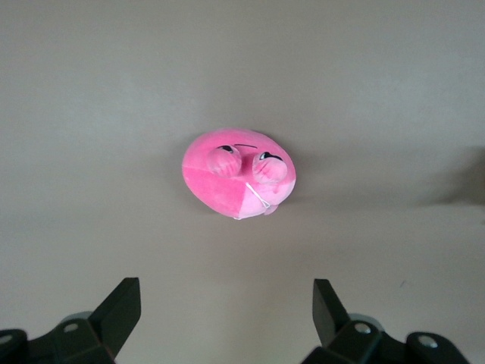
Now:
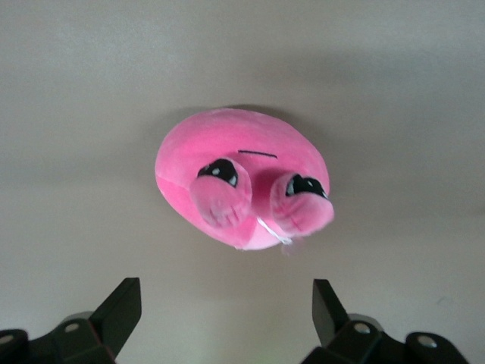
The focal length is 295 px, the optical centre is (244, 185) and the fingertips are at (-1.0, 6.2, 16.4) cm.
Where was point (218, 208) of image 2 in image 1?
[222, 161]
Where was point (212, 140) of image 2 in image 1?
[219, 140]
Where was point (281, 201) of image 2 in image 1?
[257, 163]
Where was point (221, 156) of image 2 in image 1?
[224, 145]
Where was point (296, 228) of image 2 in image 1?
[265, 176]
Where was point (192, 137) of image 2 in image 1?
[207, 140]
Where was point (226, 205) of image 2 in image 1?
[226, 160]
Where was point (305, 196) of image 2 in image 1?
[270, 158]
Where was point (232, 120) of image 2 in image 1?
[231, 130]
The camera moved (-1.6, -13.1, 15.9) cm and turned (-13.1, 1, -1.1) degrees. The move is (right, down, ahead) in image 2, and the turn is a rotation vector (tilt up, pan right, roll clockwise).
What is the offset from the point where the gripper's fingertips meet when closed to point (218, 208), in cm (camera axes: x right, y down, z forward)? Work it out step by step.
Same point in image 1: (222, 161)
Lens distortion: small
Without the rotation = (222, 161) rotated by (13.1, -1, 1.1) degrees = (217, 90)
Disparity in y = 90 - 208 = -118 px
Pixels from centre = 90 - 185 = -95 px
Depth = (focal length * move down - pixels from centre * move ahead) / disparity = (295 * (-13.1) - (-95) * 15.9) / (-118) = (-3864.5 - (-1510.5)) / (-118) = -2354 / (-118) = 19.9 cm
Right of the camera = (x - centre x) * depth / focal length = (218 - 244) * 19.9 / 295 = -1.8 cm
Down from the camera = (y - centre y) * depth / focal length = (208 - 185) * 19.9 / 295 = 1.6 cm
From the fingertips = (right, down, depth) - fingertips = (-1.8, 1.6, 19.9) - (-1.0, 6.2, 16.4) = (-0.8, -4.6, 3.5) cm
Between the fingers? no
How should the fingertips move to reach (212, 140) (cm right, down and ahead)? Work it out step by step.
Same point in image 1: (219, 140)
Lens distortion: small
Without the rotation = (219, 140) rotated by (13.1, -1, 1.1) degrees = (214, 66)
Disparity in y = 66 - 140 = -74 px
Pixels from centre = 66 - 185 = -119 px
Depth = (focal length * move down - pixels from centre * move ahead) / disparity = (295 * (-13.1) - (-119) * 15.9) / (-74) = (-3864.5 - (-1892.1)) / (-74) = -1972.4 / (-74) = 26.7 cm
Right of the camera = (x - centre x) * depth / focal length = (212 - 244) * 26.7 / 295 = -2.9 cm
Down from the camera = (y - centre y) * depth / focal length = (140 - 185) * 26.7 / 295 = -4.1 cm
From the fingertips = (right, down, depth) - fingertips = (-2.9, -4.1, 26.7) - (-1.0, 6.2, 16.4) = (-1.9, -10.3, 10.3) cm
Between the fingers? no
